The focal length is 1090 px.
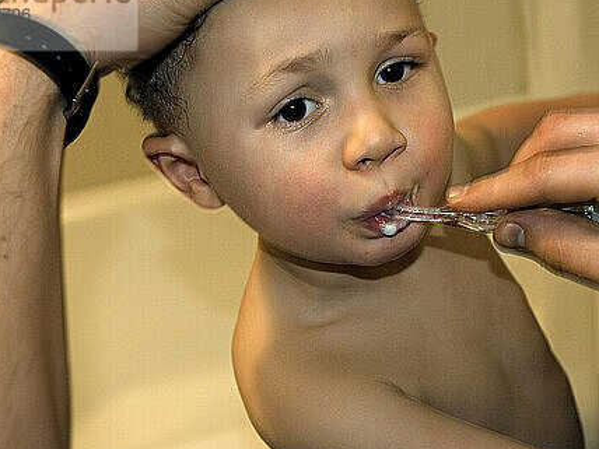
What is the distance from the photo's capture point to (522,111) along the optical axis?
0.90 meters

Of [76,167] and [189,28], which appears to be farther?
[76,167]

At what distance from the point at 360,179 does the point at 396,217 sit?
0.12 feet

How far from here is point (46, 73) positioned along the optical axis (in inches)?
23.4

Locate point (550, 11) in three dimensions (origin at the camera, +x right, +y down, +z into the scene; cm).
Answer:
(30, -25, 128)

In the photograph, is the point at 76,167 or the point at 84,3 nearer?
the point at 84,3

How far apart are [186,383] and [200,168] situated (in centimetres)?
67

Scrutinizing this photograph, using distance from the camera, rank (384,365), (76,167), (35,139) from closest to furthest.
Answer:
(35,139)
(384,365)
(76,167)

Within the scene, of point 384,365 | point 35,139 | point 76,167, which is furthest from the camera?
point 76,167

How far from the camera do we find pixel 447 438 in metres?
0.65

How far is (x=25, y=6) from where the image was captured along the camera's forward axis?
598mm

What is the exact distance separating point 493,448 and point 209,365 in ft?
2.37

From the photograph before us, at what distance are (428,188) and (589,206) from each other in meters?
0.10

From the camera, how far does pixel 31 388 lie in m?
0.57

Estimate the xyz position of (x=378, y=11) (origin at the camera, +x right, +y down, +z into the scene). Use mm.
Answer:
(45, -121, 617)

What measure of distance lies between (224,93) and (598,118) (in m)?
0.21

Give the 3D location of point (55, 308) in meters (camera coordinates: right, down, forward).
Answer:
(-0.13, 0.05, 0.61)

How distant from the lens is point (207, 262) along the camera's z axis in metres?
1.34

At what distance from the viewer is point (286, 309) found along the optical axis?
2.41 feet

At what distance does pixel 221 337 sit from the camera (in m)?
1.34

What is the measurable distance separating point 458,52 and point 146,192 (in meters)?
0.42

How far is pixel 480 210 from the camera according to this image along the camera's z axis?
592mm
